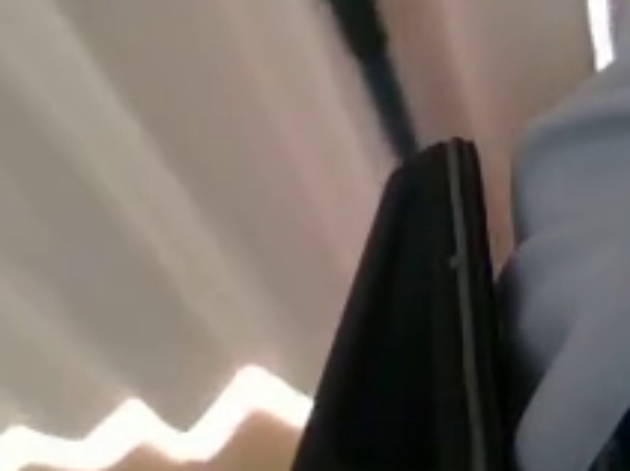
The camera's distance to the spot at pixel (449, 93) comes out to 36.3 inches.
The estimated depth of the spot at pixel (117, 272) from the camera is 44.0 inches.
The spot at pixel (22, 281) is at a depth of 43.2 inches.
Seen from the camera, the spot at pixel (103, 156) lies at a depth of 37.1 inches.
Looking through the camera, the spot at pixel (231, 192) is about 38.2 inches away.
